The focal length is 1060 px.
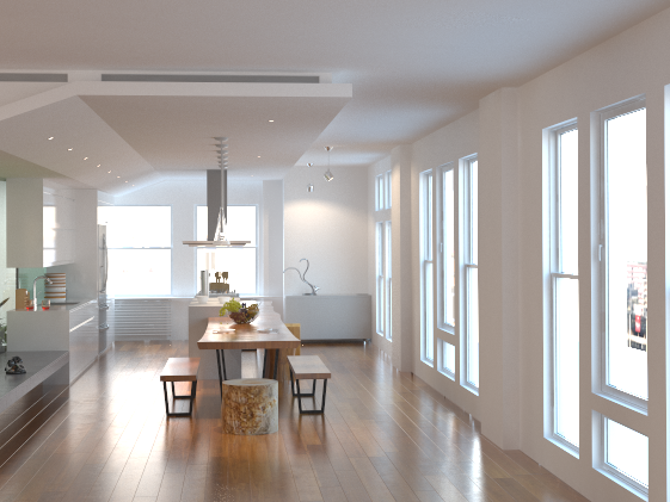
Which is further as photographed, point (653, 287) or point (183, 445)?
point (183, 445)

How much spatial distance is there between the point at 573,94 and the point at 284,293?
1016 cm

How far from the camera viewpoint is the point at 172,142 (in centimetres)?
1022

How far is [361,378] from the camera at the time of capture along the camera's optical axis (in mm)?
12019

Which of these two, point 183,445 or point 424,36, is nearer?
point 424,36

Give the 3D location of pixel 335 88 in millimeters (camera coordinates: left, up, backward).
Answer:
(0, 1079, -7020)

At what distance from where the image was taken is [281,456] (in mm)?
7726

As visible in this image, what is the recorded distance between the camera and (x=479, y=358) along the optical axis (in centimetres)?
918

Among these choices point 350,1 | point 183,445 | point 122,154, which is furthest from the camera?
point 122,154

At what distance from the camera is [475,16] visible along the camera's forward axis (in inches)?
211

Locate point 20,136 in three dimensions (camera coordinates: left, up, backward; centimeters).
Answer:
(229, 84, -769)

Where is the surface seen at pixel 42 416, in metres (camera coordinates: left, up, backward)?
(2.62, -1.49, -9.48)

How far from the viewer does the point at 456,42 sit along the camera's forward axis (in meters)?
6.07

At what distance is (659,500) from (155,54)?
3802 mm

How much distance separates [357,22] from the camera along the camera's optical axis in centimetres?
548

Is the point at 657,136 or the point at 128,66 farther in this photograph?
the point at 128,66

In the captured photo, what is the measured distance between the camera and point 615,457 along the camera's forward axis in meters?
6.18

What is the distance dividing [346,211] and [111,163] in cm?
557

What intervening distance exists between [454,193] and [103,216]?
6.33 meters

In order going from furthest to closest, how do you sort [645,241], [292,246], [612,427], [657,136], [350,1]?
[292,246] → [612,427] → [645,241] → [657,136] → [350,1]

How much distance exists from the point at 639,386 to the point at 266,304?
8.85m

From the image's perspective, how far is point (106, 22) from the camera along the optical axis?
5440 millimetres

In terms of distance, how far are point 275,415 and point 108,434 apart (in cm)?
136
